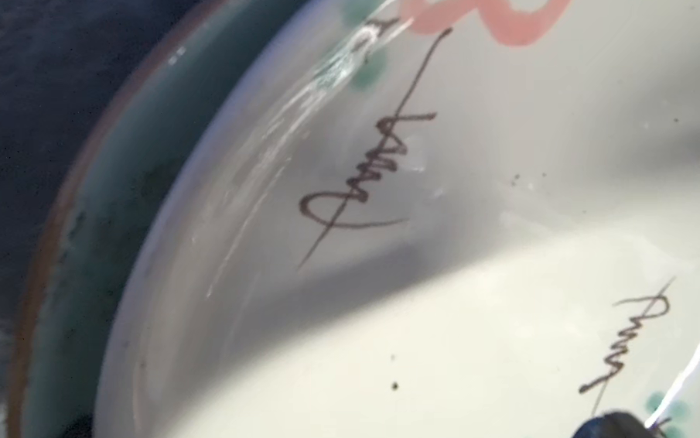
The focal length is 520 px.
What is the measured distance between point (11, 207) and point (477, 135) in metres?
0.092

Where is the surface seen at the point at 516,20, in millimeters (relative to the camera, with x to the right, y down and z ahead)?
(32, -36, 97)

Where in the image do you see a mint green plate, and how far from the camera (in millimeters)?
(75, 258), 81 millimeters

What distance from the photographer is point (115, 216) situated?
82mm

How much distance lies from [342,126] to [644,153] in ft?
0.285

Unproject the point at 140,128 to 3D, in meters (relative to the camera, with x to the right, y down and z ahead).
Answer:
(-0.031, -0.013, 0.077)

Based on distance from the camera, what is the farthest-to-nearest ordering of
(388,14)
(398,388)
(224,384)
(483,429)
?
(483,429) → (398,388) → (224,384) → (388,14)

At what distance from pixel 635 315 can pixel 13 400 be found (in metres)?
0.160

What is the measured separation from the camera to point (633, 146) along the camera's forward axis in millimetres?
132

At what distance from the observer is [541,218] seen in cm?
13.5

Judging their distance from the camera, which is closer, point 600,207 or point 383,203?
point 383,203

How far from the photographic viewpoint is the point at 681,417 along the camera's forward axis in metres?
0.184

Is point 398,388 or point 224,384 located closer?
point 224,384

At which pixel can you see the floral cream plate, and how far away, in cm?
(518,176), 12.5 cm

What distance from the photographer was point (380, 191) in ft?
0.354

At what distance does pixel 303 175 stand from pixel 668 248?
118 mm

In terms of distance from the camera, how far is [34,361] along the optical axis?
85mm

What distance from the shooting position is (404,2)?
8.2 cm

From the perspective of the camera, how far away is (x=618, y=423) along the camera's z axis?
9.4 centimetres
